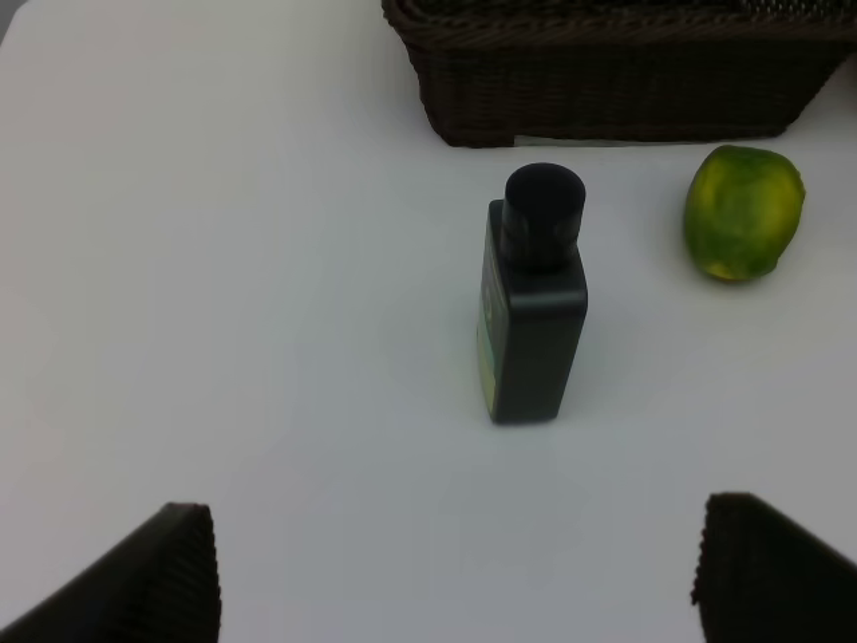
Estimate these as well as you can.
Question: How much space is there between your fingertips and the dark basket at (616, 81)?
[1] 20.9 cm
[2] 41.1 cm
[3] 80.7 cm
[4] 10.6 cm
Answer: [2]

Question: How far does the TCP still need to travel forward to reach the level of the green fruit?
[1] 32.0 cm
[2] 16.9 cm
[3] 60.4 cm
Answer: [1]

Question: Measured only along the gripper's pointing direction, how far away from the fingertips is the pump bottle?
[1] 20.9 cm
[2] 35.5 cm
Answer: [1]

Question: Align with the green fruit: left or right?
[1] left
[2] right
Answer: [2]

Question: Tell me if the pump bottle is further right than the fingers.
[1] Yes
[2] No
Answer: [1]

